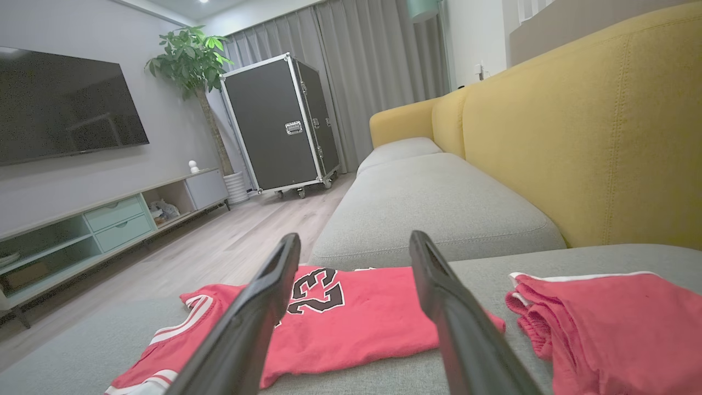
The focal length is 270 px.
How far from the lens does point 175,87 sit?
2890mm

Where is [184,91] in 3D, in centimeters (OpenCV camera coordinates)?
(-187.1, -143.0, 297.2)

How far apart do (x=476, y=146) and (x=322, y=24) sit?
297.5 centimetres

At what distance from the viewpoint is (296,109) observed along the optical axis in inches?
97.47

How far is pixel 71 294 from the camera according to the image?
64.67 inches

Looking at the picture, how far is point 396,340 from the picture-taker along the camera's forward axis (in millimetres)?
261

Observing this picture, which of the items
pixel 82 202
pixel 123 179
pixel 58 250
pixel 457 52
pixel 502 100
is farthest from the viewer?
pixel 457 52

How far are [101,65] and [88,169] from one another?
862 millimetres

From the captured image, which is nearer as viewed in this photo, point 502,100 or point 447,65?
point 502,100

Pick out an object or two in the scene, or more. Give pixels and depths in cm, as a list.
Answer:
- low cabinet [110, 219]: 181.0 cm
- wheeled black case [274, 120]: 253.7 cm
- television [60, 104]: 175.8 cm

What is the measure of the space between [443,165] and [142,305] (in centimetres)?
104.9

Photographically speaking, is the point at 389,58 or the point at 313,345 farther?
the point at 389,58

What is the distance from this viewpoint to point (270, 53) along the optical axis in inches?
133.19

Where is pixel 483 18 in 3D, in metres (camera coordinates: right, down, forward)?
(0.857, -1.302, 1.707)

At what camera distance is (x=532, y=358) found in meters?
0.221

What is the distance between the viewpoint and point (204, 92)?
9.965 feet

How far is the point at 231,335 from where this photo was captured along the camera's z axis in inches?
2.60

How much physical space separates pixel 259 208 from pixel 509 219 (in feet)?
8.466
